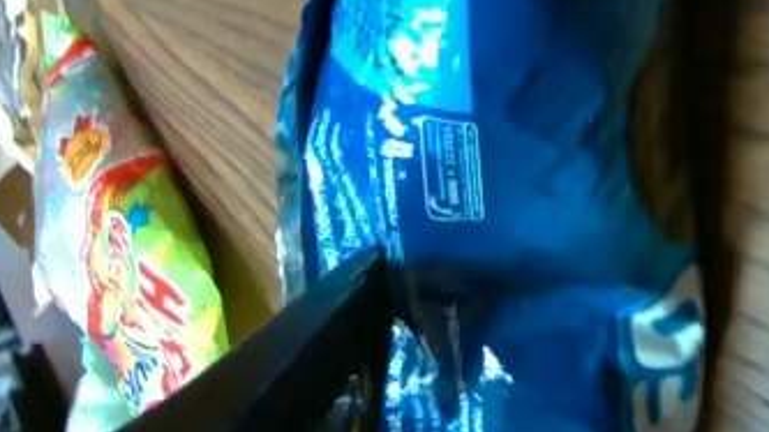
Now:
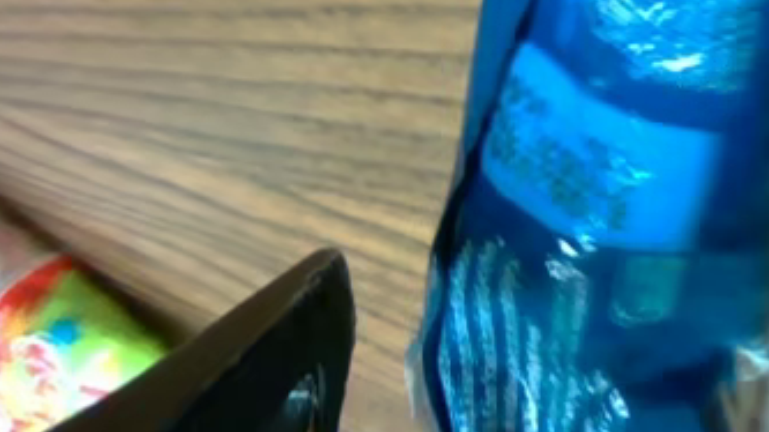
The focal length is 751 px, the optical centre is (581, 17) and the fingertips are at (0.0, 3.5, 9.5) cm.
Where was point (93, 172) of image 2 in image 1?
[191, 85]
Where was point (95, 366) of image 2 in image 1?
[153, 251]
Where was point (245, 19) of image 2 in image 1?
out of view
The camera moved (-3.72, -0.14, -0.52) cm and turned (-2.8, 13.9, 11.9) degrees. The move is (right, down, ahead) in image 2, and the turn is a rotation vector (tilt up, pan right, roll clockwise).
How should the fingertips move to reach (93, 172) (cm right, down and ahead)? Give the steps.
Match in image 1: (191, 85)
Lens distortion: small
With the camera's turn undone = (191, 85) rotated by (2.8, -13.9, -11.9) degrees = (-50, 170)
Shift in x = -50 − 93 = -143 px
Pixels from centre = -50 − 581 = -631 px
Depth = (focal length × move right − pixels from centre × move ahead) ÷ shift = (751 × (-3.72) − (-631) × (-0.52)) ÷ (-143) = (-2793.72 − 328.12) ÷ (-143) = -3121.84 ÷ (-143) = 21.8 cm
Right of the camera ≈ -14.3 cm
Down from the camera ≈ 4.6 cm
Offset = (right, down, depth) − fingertips = (-14.3, 4.6, 21.8) − (0.0, 3.5, 9.5) = (-14.3, 1.1, 12.3) cm
Would closing now pinch that exact spot? no
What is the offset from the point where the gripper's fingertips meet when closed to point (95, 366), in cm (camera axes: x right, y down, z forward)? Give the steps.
Match in image 1: (153, 251)
Lens distortion: small
With the camera's turn undone = (153, 251) rotated by (2.8, -13.9, -11.9) degrees = (-51, 368)
Shift in x = -51 − 95 = -146 px
Pixels from centre = -51 − 581 = -632 px
Depth = (focal length × move right − pixels from centre × move ahead) ÷ shift = (751 × (-3.72) − (-632) × (-0.52)) ÷ (-146) = (-2793.72 − 328.64) ÷ (-146) = -3122.36 ÷ (-146) = 21.4 cm
Right of the camera ≈ -14.0 cm
Down from the camera ≈ 10.1 cm
Offset = (right, down, depth) − fingertips = (-14.0, 10.1, 21.4) − (0.0, 3.5, 9.5) = (-14.0, 6.6, 11.9) cm
Would closing now pinch that exact spot? no
